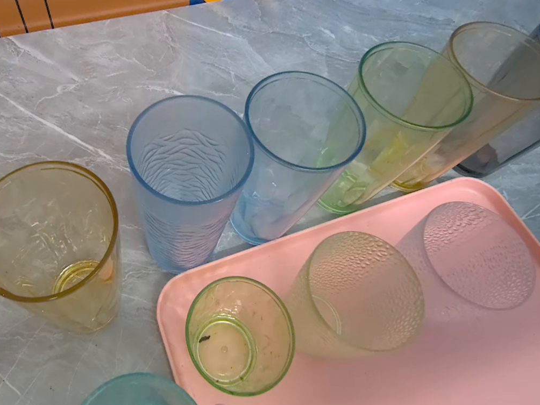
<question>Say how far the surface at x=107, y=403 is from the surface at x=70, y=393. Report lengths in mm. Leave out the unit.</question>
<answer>123</answer>
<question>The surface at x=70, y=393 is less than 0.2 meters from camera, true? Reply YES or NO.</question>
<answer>NO</answer>
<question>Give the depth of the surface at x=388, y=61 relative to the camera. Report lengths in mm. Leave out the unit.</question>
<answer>327</answer>
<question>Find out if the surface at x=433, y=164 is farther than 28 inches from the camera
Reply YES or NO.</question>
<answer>NO</answer>
